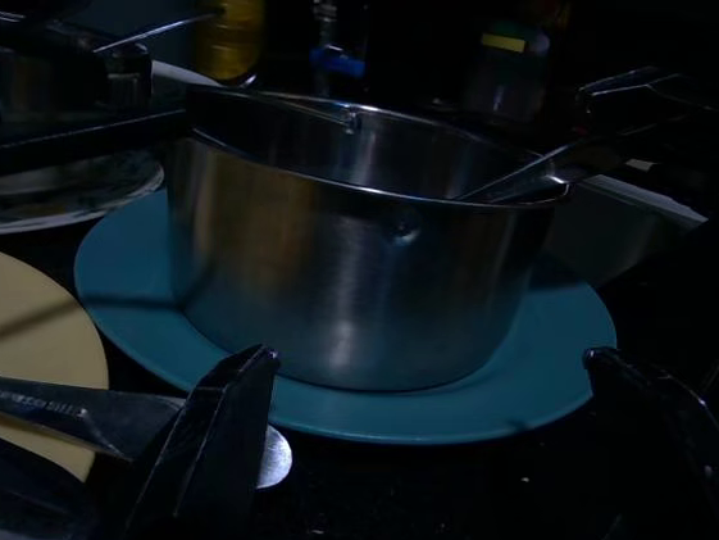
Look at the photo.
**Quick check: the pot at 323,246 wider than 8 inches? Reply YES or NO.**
NO.

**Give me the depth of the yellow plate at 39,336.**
Close to 150 millimetres.

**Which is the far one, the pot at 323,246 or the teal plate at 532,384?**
Farther: the teal plate

